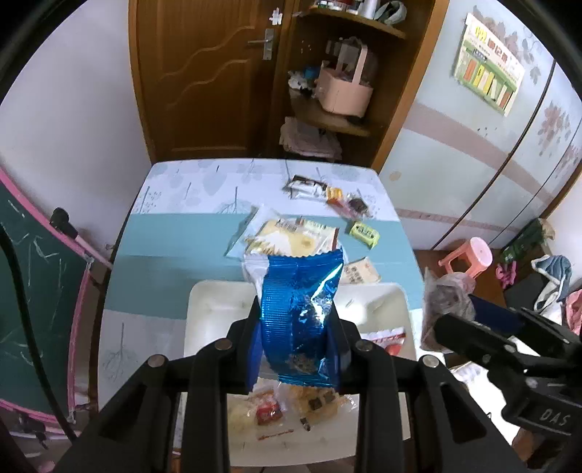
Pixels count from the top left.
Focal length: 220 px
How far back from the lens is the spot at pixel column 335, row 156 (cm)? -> 101.0 cm
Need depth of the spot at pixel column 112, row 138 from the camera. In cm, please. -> 80.8 cm
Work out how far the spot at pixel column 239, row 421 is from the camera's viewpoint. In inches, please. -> 8.7 in
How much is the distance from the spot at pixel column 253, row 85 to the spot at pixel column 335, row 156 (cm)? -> 62.9 cm
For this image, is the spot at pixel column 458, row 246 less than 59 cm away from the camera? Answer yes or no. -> no
